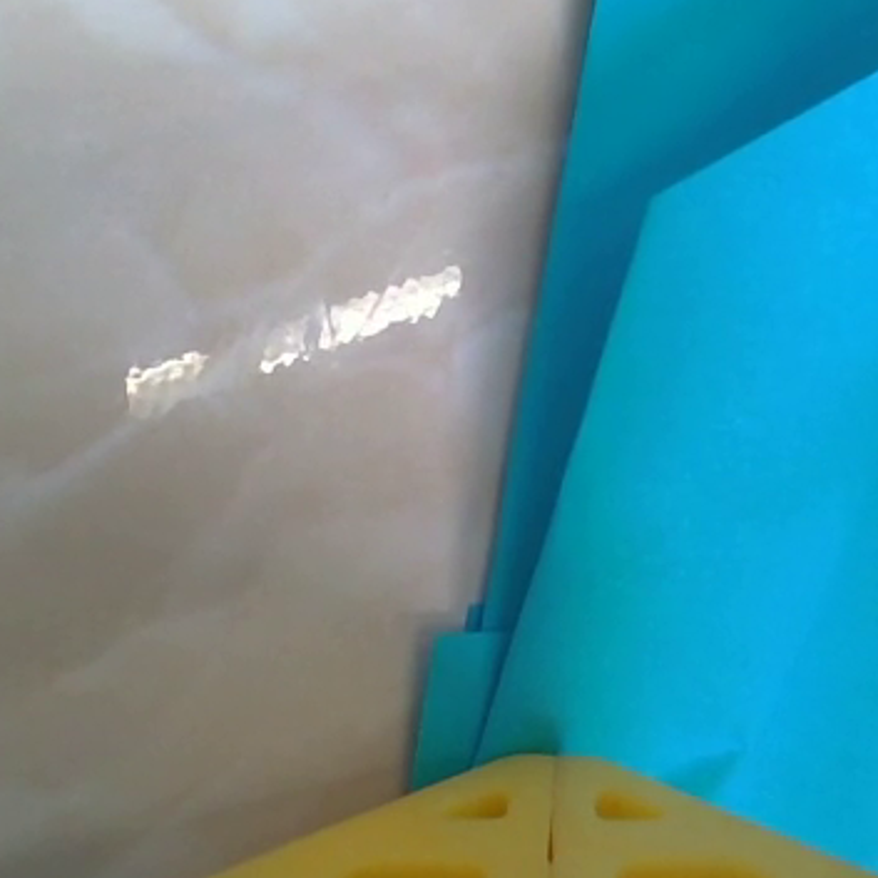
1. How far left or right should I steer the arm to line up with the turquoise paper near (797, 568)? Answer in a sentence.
Compared with the fingertips, the turquoise paper sits off to the side by 2.5 centimetres right.
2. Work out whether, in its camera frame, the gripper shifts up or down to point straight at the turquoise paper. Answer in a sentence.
From the wrist cam's viewpoint, getting the tool on the turquoise paper means going up.
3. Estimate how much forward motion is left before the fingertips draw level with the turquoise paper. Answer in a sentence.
In the pointing direction, the distance still to close between the jaws and the turquoise paper is 1.7 centimetres.
